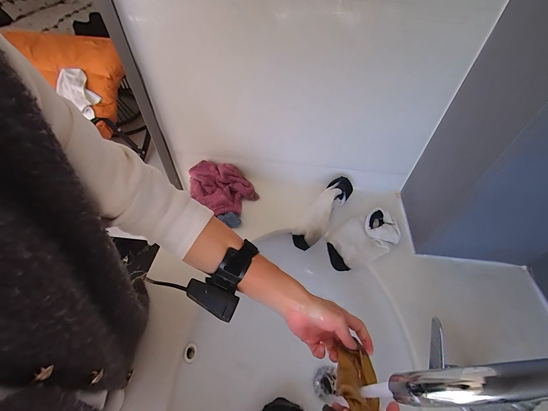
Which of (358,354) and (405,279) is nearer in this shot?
(358,354)

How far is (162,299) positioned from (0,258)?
31.3cm

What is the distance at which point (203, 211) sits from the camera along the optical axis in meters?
0.350

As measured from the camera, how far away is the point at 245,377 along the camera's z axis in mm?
441

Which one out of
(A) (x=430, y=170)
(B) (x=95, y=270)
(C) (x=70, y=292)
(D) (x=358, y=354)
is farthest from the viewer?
(A) (x=430, y=170)

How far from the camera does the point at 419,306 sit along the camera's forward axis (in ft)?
1.516

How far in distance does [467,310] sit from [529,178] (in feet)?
0.848

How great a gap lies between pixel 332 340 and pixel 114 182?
1.172 feet

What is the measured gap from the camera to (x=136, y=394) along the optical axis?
1.215 feet

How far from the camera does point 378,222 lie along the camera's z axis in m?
0.520

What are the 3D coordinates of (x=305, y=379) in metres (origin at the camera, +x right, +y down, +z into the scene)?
(0.062, 0.335, 0.493)

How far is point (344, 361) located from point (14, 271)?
36.1 cm

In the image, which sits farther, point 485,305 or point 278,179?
point 278,179

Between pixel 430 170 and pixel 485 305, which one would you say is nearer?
pixel 485 305

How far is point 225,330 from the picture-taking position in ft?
1.489

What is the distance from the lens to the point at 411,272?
0.485m

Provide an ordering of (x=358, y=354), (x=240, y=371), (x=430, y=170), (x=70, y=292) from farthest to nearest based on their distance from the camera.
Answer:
(x=430, y=170), (x=240, y=371), (x=358, y=354), (x=70, y=292)

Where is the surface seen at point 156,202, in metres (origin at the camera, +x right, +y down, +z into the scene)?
(-0.136, -0.004, 0.302)

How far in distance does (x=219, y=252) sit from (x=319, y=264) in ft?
0.914

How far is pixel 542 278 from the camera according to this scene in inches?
22.98

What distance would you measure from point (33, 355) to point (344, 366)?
329 mm

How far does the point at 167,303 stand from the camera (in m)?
0.445

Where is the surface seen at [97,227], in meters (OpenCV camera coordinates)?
(-0.165, 0.021, 0.246)
